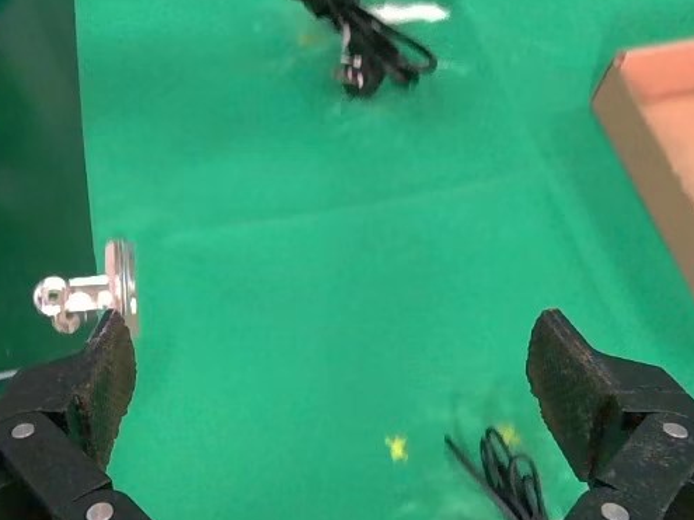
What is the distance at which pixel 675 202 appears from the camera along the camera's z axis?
0.430m

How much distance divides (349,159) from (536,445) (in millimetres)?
235

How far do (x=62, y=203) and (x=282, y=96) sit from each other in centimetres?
82.7

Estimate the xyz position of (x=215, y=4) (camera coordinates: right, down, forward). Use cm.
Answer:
(-11.8, -22.6, 54.3)

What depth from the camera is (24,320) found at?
1024mm

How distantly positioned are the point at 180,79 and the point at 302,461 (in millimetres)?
321

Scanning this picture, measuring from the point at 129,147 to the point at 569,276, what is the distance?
1.082ft

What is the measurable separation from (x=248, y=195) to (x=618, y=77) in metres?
0.278

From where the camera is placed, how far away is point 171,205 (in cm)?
43.2

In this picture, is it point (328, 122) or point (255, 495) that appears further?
point (328, 122)

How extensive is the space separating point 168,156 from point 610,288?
325 mm

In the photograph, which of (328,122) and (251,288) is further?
(328,122)

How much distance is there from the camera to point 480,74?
51.4 centimetres

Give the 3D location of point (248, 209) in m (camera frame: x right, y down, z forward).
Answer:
(-0.071, -0.036, 0.435)

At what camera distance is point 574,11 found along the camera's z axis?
559mm

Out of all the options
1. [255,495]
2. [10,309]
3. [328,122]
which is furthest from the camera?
[10,309]

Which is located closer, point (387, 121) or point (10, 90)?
point (387, 121)

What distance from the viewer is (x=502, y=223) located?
1.455ft

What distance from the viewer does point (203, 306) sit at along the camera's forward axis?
0.394 metres

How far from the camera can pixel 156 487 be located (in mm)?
336

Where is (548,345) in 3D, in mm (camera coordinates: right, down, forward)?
(45, 19, 141)

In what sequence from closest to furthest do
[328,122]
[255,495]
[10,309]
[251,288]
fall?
[255,495], [251,288], [328,122], [10,309]

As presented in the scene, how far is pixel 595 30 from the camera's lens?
54.8 centimetres
